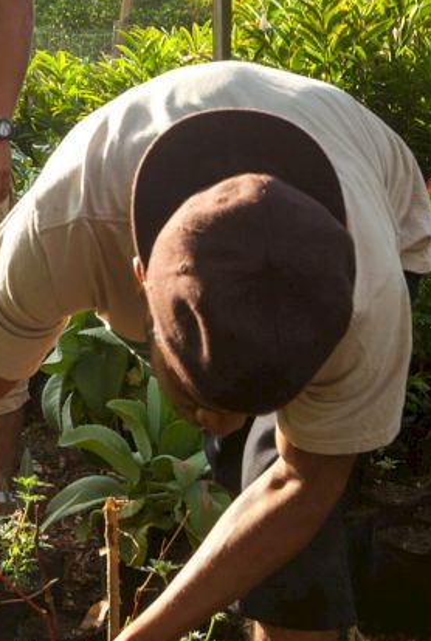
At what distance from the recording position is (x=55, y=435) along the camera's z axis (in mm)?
3934

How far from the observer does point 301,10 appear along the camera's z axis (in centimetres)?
531

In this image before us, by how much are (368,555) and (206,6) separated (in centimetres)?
2145

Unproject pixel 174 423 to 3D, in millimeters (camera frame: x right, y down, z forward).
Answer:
(-98, 245, 2865)

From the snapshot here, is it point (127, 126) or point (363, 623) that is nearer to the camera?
point (127, 126)

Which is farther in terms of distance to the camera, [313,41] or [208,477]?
[313,41]

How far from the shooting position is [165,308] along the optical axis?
1.22 meters

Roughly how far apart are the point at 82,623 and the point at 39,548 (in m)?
0.19

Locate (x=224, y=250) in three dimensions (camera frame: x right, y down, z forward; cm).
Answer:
(1, -7, 118)

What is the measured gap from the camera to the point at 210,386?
3.93ft

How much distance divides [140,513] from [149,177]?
1539 millimetres

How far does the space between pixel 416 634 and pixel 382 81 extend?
2832 millimetres

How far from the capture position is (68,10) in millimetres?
25420

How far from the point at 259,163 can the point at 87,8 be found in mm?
25169

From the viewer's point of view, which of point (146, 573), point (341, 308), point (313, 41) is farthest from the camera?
point (313, 41)

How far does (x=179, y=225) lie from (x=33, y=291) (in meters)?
0.45

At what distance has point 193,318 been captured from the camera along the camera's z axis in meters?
1.19

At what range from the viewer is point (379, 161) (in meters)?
1.89

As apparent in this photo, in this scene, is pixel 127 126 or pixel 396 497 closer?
pixel 127 126

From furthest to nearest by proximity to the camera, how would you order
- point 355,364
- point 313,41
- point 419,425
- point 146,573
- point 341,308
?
point 313,41, point 419,425, point 146,573, point 355,364, point 341,308

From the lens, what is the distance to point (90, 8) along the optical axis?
2552cm

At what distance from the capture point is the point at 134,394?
11.0 ft

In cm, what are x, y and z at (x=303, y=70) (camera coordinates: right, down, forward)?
(37, -106, 509)
